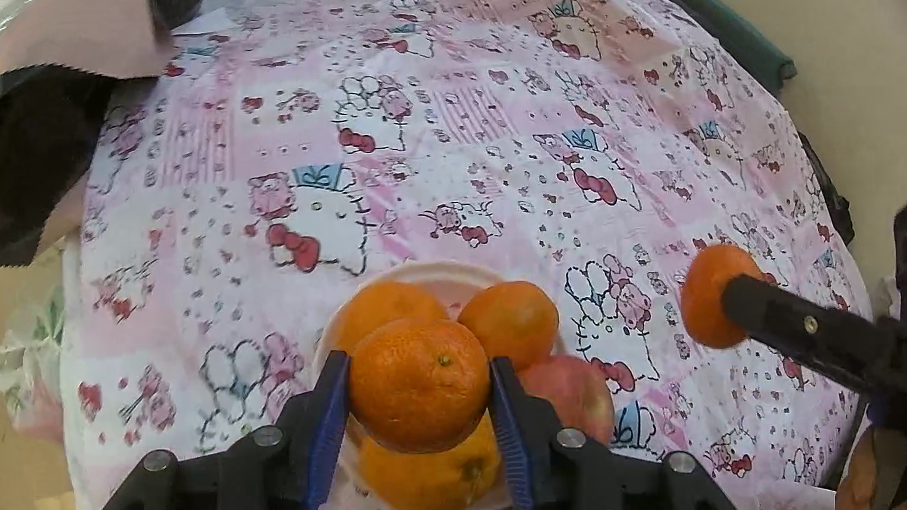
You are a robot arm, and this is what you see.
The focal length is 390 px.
From the camera's view, which side of the reddish apple should I push, left or right, to slide it toward the bigger orange near [417, 374]?
right
If a lamp at the camera lit two equally pale objects, which would get more light, the bigger orange near [417, 374] or the reddish apple?
the bigger orange
Which direction would be a mistaken instruction for sliding from the bigger orange near [417, 374] over to the reddish apple in this image, right or left?
left
If the two were slid sideways, each keeping its distance from the camera, until they overlapped in the picture, which of the bigger orange near [417, 374] or the reddish apple would be partly hidden?
the reddish apple
